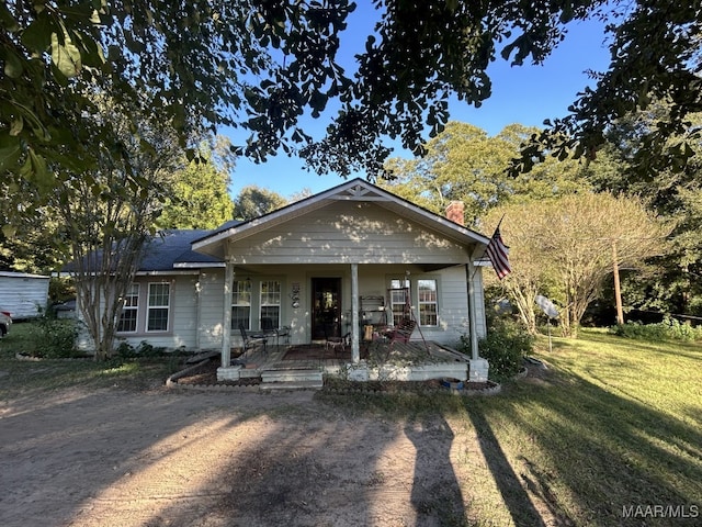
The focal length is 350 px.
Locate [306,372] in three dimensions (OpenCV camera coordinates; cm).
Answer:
(-95, 234, 741)

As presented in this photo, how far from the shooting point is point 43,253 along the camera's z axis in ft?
70.0

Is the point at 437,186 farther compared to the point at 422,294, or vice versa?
the point at 437,186

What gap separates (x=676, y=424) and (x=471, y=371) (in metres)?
3.32

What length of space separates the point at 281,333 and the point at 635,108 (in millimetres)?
9739

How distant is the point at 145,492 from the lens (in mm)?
3551

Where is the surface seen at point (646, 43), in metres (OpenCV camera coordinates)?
(2.18, -1.63, 2.55)

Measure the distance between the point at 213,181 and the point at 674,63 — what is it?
28.0 m

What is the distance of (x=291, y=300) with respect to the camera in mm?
11195

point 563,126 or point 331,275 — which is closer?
point 563,126

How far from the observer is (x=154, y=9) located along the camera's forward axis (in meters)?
2.53

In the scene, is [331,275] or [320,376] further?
[331,275]

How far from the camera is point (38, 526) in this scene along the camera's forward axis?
3006 mm

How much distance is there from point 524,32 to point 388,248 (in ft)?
17.8

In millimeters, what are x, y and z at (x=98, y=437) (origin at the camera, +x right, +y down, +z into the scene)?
(-3577, 2460, 4887)

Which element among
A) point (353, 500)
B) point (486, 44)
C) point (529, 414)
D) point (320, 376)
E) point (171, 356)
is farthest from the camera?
point (171, 356)

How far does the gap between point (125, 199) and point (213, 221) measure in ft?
85.2

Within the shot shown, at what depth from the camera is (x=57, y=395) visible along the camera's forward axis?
6.85 meters

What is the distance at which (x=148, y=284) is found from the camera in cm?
1112

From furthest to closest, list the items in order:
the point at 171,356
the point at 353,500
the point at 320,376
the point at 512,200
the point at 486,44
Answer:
the point at 512,200 > the point at 171,356 > the point at 320,376 > the point at 353,500 > the point at 486,44

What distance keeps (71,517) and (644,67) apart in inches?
237

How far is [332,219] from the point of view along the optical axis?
25.4 ft

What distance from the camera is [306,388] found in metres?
7.17
